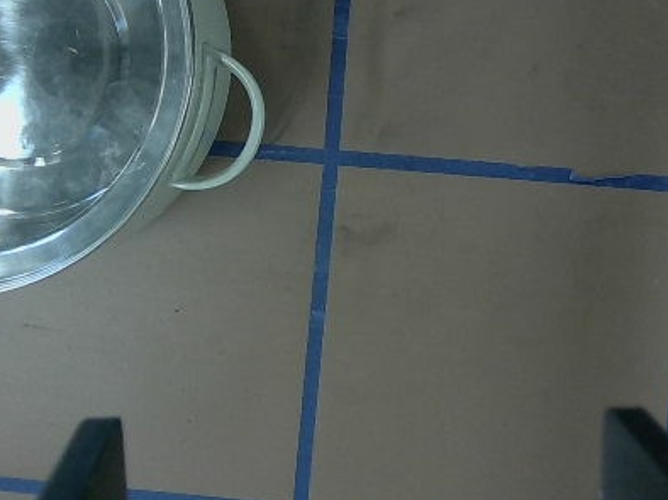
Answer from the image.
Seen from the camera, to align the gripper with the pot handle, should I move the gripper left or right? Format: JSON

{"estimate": "left"}

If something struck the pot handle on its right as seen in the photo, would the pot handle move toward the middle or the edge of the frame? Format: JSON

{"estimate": "the edge"}

